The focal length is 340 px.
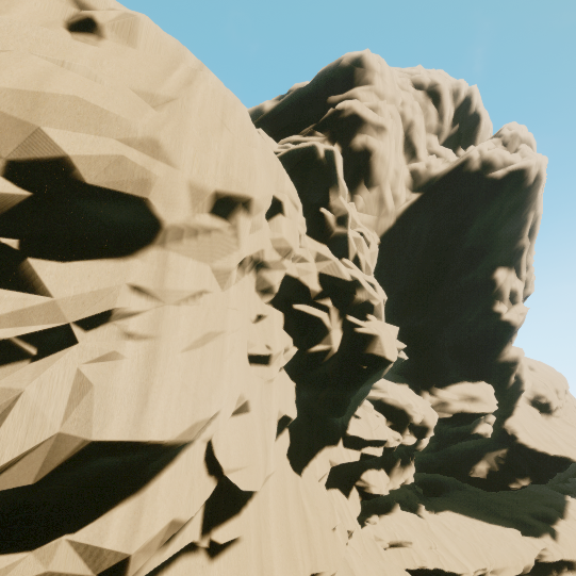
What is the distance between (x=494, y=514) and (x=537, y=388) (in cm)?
1439

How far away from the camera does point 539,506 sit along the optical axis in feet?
98.3

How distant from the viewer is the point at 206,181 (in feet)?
21.2

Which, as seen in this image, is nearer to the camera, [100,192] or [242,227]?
[100,192]

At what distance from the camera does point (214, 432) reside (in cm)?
771

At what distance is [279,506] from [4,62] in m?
11.3

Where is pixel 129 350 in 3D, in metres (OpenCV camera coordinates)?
(-2.55, 1.02, 5.57)

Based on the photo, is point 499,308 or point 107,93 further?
point 499,308

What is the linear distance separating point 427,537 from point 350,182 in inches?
870

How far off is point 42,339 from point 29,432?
1220 mm

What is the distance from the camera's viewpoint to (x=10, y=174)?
15.0 feet

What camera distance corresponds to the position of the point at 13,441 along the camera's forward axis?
4.25m

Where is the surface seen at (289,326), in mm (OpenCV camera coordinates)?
(64, 1439, 12677)

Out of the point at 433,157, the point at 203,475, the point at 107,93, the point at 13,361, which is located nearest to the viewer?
the point at 13,361

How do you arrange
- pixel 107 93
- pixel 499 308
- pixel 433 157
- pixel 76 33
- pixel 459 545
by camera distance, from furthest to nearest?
pixel 499 308 > pixel 433 157 > pixel 459 545 > pixel 76 33 > pixel 107 93

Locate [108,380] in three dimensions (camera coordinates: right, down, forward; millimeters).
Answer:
(-2642, 1371, 5087)

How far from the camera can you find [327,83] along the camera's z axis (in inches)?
968

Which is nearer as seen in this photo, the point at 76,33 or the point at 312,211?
the point at 76,33

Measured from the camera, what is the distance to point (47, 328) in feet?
15.5

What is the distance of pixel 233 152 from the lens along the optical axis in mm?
7493

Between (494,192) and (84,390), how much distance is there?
1162 inches

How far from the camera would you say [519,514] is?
1107 inches

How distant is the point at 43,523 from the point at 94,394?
2.00 meters
